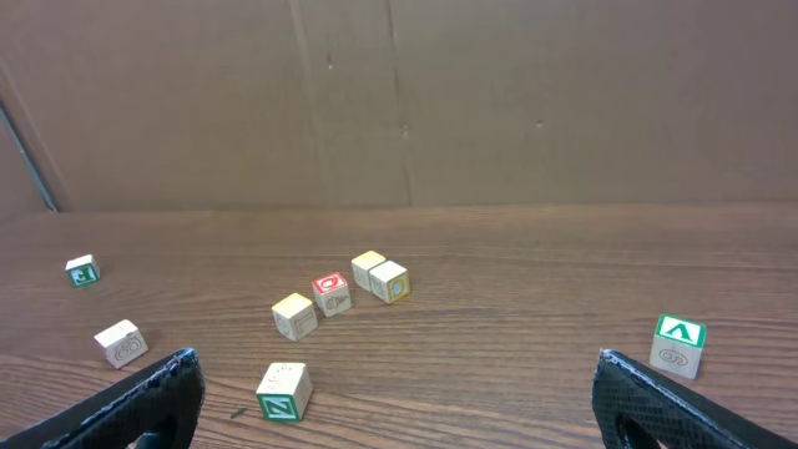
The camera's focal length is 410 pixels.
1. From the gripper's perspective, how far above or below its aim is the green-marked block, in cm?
down: 16.6 cm
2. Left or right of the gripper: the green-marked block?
left
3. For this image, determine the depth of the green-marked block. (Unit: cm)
30.0 cm
